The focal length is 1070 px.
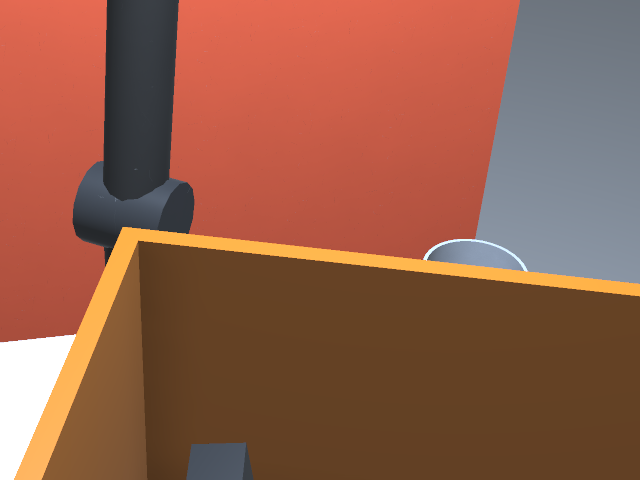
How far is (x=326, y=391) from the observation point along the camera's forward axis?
2.278 feet

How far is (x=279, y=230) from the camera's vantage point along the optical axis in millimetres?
1194

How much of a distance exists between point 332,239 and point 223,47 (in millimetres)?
278

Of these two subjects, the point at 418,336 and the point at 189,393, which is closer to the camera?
the point at 418,336

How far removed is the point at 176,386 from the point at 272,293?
10.6cm

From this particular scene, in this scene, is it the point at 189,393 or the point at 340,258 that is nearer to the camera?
the point at 340,258

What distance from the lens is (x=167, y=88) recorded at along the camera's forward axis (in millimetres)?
724

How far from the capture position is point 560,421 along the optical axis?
690 mm

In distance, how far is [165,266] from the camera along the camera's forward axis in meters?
0.65

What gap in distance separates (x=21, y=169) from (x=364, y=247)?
39.8 cm

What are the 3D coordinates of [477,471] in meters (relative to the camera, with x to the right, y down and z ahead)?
(0.107, 0.157, 0.724)

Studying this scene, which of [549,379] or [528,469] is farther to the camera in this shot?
[528,469]

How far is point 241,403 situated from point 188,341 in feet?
0.20

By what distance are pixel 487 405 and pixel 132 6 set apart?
34.4 centimetres

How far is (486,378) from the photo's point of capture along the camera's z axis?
67.5cm

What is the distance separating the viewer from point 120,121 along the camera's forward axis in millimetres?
725

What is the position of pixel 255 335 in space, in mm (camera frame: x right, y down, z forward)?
(-41, 60, 672)

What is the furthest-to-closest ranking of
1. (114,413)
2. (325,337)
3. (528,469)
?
(528,469) > (325,337) > (114,413)

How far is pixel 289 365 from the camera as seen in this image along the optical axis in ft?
2.25

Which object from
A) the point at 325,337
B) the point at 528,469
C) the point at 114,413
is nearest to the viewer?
the point at 114,413

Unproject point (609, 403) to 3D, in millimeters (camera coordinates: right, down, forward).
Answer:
(184, 104, 677)

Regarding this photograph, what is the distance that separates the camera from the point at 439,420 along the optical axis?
700mm

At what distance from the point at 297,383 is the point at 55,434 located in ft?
0.71
